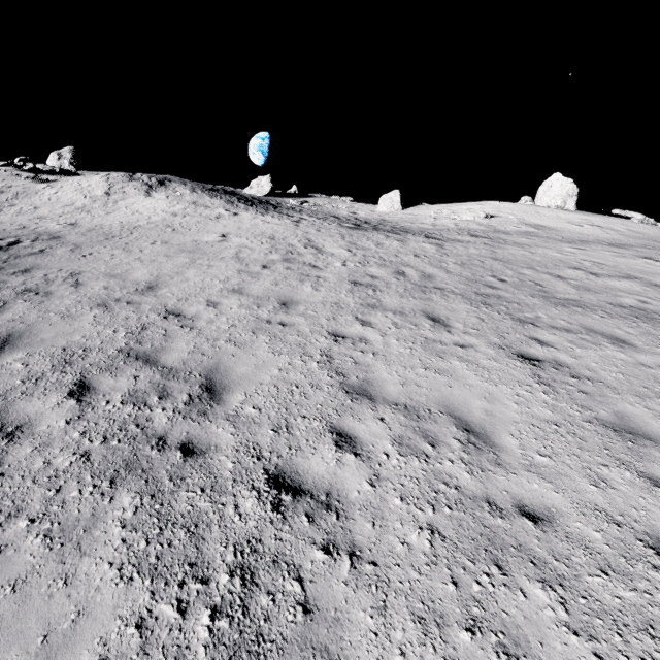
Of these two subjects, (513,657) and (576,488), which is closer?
(513,657)

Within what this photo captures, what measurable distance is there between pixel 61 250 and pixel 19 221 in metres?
7.89

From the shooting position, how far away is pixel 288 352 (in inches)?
266

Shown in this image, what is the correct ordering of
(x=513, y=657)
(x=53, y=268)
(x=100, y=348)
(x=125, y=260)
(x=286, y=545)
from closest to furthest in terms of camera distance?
(x=513, y=657), (x=286, y=545), (x=100, y=348), (x=53, y=268), (x=125, y=260)

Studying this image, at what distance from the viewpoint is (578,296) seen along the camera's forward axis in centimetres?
1089

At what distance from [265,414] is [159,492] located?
1.70m

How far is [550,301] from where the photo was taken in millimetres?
10336

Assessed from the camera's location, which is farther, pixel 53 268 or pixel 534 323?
pixel 53 268

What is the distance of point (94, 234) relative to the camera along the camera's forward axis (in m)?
15.7

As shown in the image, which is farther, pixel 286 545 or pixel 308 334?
pixel 308 334

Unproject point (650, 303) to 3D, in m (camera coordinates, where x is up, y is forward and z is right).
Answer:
(0.83, 10.46, 10.15)

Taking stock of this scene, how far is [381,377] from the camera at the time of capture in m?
6.07

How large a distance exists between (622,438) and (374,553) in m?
4.26

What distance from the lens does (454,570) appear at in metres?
3.10

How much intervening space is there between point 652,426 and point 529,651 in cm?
445

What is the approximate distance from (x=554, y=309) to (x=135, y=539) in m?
11.0

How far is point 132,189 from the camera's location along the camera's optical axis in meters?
27.4

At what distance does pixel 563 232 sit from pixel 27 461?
96.5 ft

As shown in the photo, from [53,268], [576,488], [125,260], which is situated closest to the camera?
[576,488]

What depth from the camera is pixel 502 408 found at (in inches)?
213

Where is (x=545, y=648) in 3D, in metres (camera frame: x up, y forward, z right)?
(-2.51, 2.61, 1.70)

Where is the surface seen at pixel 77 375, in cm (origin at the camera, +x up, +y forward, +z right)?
(-76, 545, -416)

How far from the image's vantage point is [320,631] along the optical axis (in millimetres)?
2629
